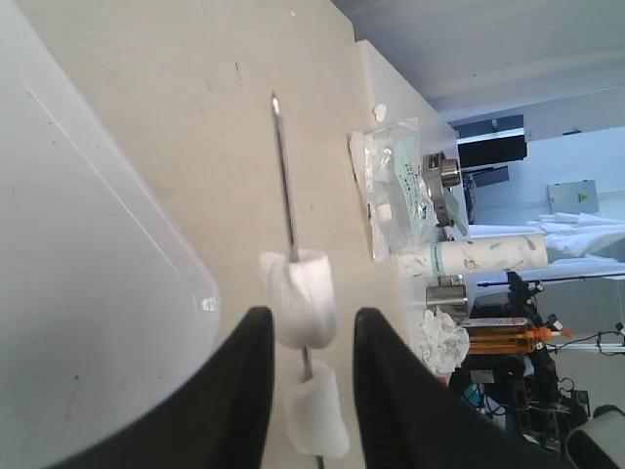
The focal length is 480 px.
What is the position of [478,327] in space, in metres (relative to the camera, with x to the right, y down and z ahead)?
(0.443, 0.306, 1.283)

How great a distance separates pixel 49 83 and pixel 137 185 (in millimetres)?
72

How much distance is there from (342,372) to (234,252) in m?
0.255

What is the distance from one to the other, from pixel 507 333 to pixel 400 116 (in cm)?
64.2

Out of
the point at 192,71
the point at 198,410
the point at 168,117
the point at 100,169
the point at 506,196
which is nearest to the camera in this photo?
the point at 198,410

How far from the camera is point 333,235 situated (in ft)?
1.999

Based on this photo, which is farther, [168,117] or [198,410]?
[168,117]

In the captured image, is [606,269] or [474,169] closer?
[606,269]

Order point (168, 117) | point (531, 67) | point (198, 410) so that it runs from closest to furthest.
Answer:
point (198, 410) → point (168, 117) → point (531, 67)

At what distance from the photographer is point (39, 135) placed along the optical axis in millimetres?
239

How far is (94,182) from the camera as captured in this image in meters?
0.265

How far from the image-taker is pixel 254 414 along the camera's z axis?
0.296 ft

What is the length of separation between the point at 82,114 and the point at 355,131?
553mm

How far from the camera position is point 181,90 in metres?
0.361

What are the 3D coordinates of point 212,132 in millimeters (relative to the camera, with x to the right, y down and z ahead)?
(-80, -65, 391)

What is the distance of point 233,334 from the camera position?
0.100m

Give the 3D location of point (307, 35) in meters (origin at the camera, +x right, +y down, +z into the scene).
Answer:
(-0.005, -0.232, 0.635)

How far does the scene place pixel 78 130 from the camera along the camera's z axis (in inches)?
10.23

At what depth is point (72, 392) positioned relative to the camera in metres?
0.234

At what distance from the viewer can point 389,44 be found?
1.150 meters

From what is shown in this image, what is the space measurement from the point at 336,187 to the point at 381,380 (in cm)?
56.8

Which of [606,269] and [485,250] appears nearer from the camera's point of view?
[485,250]

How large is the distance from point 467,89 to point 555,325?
29.15 inches
